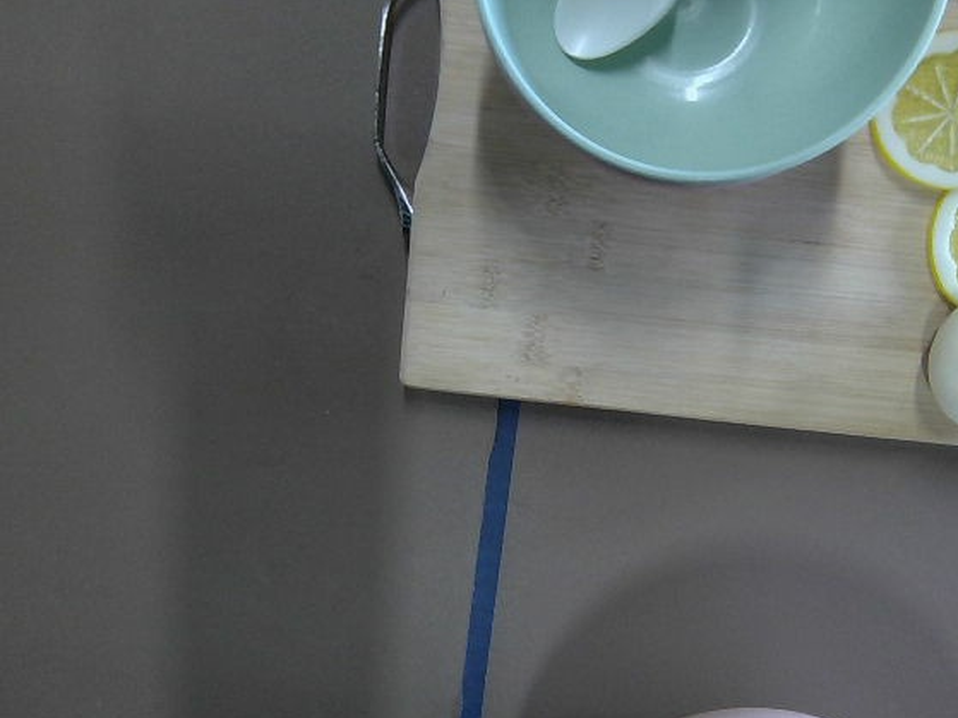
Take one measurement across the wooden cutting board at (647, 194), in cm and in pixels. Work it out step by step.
Physical size ≈ 19.6 cm
Edge pixels: (420, 171), (926, 224)
Size in the image = √((926 - 420)² + (224 - 171)²) = 509 px
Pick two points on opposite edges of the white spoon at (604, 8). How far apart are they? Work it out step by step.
Physical size ≈ 3.8 cm
Edge pixels: (556, 8), (669, 8)
Size in the image = 669 - 556 = 113 px
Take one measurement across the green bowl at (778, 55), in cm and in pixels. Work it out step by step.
Physical size ≈ 11.7 cm
Edge pixels: (504, 69), (912, 69)
Size in the image = 912 - 504 = 408 px
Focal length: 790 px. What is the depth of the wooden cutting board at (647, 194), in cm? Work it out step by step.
Depth = focal length × physical size / size in the image = 790 × 19.6 / 509 = 30.4 cm
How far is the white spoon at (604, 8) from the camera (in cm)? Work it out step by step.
Depth = focal length × physical size / size in the image = 790 × 3.8 / 113 = 26.6 cm
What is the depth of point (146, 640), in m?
0.334
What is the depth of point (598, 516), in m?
0.329
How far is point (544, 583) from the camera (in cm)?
33.2
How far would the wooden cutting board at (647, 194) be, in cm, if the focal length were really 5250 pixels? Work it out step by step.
Depth = focal length × physical size / size in the image = 5250 × 19.6 / 509 = 202.2 cm
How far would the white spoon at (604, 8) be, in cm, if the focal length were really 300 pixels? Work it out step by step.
Depth = focal length × physical size / size in the image = 300 × 3.8 / 113 = 10.1 cm
